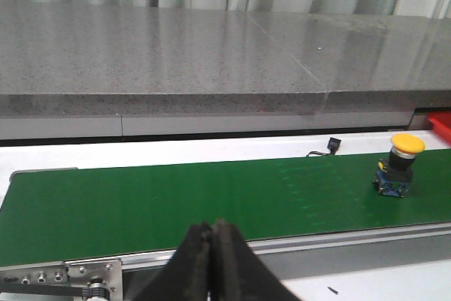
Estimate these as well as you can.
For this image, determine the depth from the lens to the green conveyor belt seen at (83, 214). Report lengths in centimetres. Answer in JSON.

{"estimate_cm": 41.1}

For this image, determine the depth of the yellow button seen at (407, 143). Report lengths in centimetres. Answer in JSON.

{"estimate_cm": 47.0}

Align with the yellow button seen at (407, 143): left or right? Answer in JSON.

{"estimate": "right"}

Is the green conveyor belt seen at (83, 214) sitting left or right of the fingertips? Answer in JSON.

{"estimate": "left"}

